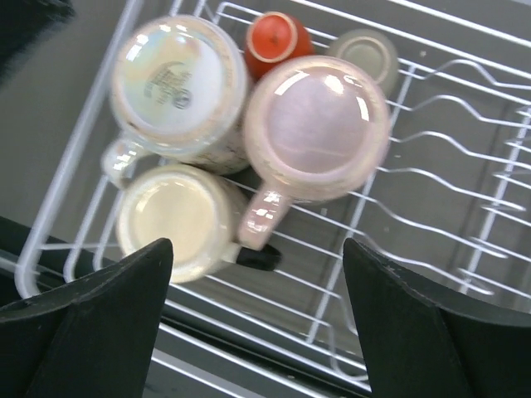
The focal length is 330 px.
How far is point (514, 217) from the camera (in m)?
0.302
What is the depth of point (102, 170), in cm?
33.6
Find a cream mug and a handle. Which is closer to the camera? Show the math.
Cream mug: pixel (318, 124), depth ≈ 18.7 cm
Handle: pixel (270, 205), depth ≈ 20.7 cm
Depths: 18.7 < 20.7
Answer: cream mug
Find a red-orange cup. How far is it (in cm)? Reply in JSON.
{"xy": [277, 37], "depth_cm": 24.9}
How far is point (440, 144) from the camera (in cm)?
31.2
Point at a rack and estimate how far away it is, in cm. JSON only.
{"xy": [449, 90], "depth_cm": 31.4}
